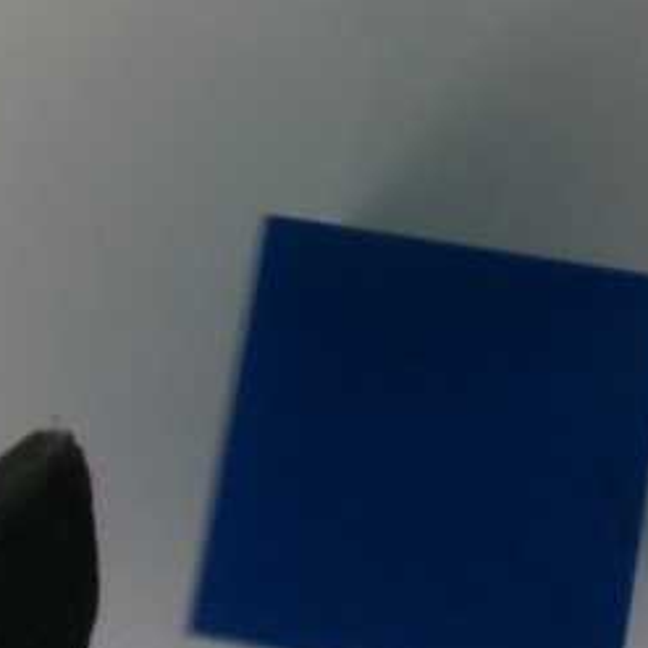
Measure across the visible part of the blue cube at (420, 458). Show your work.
Real size ~ 4.8 cm
Edge pixels: (232, 429), (644, 493)
Size in pixels = sqrt((644 - 232)**2 + (493 - 429)**2) = 417 px
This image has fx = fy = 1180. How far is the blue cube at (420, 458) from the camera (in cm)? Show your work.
Distance = focal length * real size / size in pixels = 1180 * 4.8 / 417 = 13.6 cm
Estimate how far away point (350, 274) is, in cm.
14.1
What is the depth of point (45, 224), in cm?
19.5
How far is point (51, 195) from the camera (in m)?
0.20
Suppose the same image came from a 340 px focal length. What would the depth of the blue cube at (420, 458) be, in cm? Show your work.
Distance = focal length * real size / size in pixels = 340 * 4.8 / 417 = 3.9 cm
